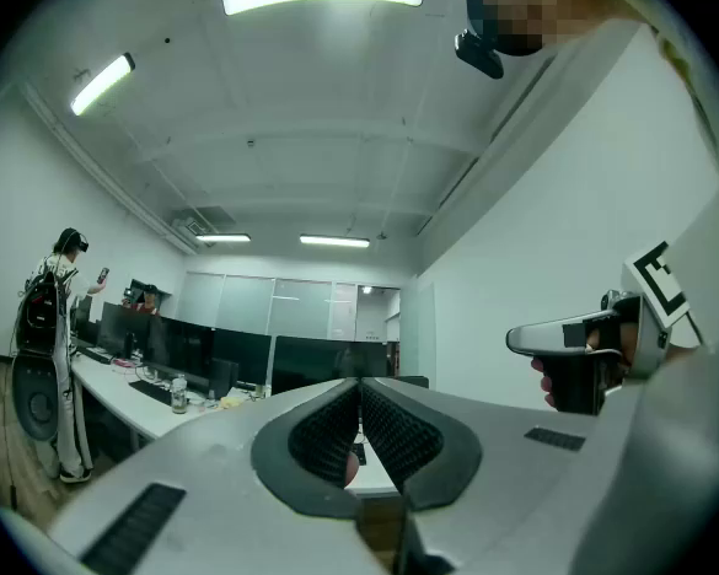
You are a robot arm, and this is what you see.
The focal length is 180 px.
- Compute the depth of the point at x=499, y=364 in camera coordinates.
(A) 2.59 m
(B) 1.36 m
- (B) 1.36 m
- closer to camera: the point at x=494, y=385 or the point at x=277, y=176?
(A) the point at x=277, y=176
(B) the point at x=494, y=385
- (B) the point at x=494, y=385
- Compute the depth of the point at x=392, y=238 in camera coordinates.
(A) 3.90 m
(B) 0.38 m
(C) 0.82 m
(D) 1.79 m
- (A) 3.90 m
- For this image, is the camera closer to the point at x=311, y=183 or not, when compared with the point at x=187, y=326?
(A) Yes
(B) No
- (B) No
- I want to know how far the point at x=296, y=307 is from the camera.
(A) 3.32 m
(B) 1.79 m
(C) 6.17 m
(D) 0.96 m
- (A) 3.32 m
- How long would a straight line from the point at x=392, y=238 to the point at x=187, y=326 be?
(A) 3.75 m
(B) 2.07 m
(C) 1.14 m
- (A) 3.75 m
